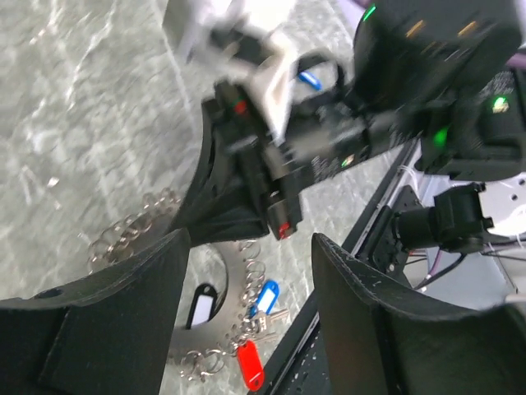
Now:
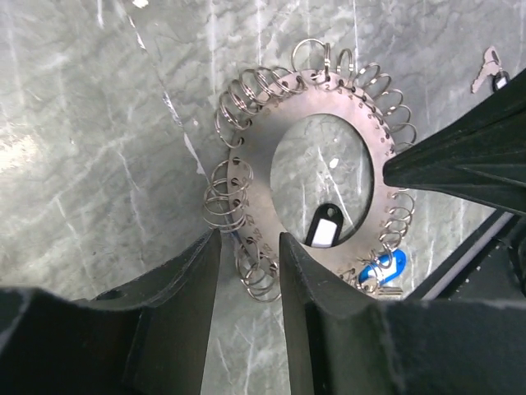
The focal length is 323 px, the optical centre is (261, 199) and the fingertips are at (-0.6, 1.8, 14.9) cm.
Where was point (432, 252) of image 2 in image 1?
[306, 279]
